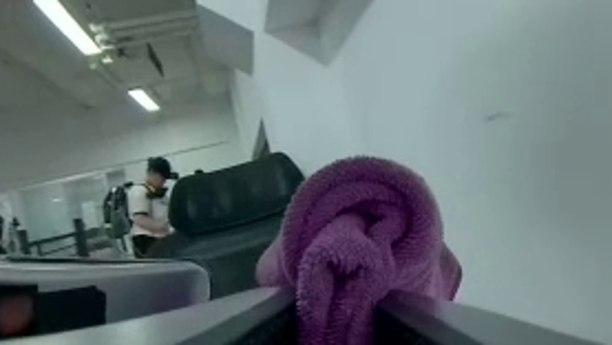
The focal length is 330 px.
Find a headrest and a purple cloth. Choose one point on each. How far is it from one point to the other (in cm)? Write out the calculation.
Headrest: at (210, 202), depth ≈ 84.4 cm
Purple cloth: at (359, 237), depth ≈ 9.5 cm
Offset across the image ≈ 38.3 cm
Depth offset = 84.4 - 9.5 = 74.9 cm
Total distance = √(offset across the image² + depth offset²) = √(38.3² + 74.9²) = 84.1 cm
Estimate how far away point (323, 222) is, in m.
0.10
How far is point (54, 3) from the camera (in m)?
2.20
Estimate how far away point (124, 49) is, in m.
3.33
